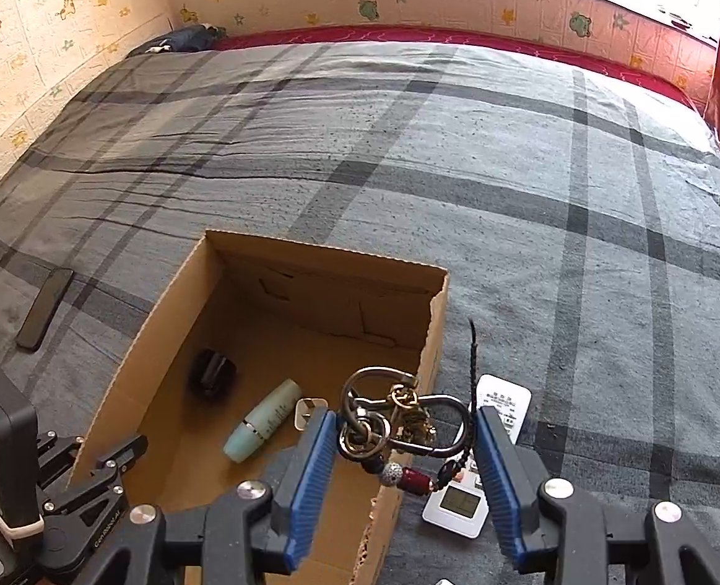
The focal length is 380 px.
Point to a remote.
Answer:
(506, 398)

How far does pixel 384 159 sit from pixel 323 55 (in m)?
0.496

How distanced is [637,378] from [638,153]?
0.445 meters

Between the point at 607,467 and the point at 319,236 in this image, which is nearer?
the point at 607,467

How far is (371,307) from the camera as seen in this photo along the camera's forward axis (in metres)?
0.317

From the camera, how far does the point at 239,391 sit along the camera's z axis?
0.341 metres

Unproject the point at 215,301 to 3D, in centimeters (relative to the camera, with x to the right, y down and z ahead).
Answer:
(-13.7, 0.7, 34.2)

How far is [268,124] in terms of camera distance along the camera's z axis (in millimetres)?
650

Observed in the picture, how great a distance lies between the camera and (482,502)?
247mm

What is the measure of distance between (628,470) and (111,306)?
615 mm

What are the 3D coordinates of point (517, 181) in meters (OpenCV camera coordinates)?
(0.209, -0.155, 0.471)

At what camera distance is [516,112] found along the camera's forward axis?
579 mm

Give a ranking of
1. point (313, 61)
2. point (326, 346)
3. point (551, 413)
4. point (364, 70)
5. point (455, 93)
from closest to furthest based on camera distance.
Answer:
point (551, 413) < point (326, 346) < point (455, 93) < point (364, 70) < point (313, 61)

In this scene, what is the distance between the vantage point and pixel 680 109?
1.823ft

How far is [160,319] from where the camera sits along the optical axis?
0.908 ft

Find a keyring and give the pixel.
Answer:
(405, 428)

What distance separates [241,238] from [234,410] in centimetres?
15.6

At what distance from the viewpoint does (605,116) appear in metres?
0.559

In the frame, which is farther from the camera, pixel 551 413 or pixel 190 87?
pixel 190 87
